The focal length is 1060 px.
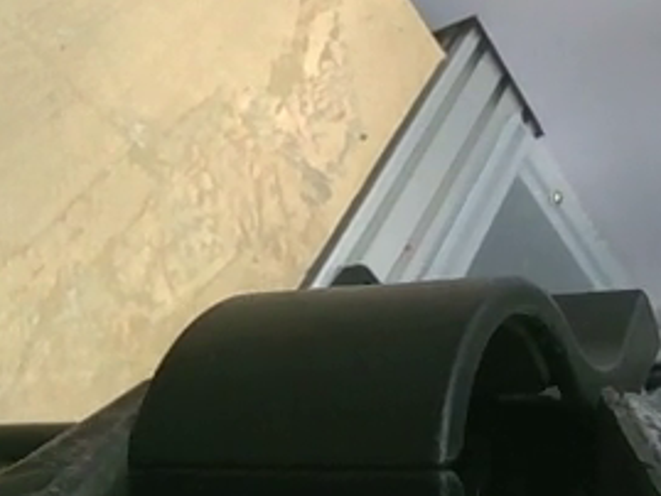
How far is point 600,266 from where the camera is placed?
2.511 ft

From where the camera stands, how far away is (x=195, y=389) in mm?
129

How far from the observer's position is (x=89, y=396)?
46.6cm

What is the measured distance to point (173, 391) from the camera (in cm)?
13.1

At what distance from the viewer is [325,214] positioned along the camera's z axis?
0.578 meters

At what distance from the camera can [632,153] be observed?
0.708 m

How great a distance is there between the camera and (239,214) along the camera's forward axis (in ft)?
1.755

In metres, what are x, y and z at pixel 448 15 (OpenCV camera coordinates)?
(0.078, -0.151, 0.683)

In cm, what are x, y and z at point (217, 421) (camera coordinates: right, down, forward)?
(-1.3, 2.0, 12.5)

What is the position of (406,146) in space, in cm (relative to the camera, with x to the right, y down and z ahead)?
(4.7, -6.0, 62.6)

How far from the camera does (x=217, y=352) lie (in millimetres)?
132

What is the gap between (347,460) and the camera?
114 mm
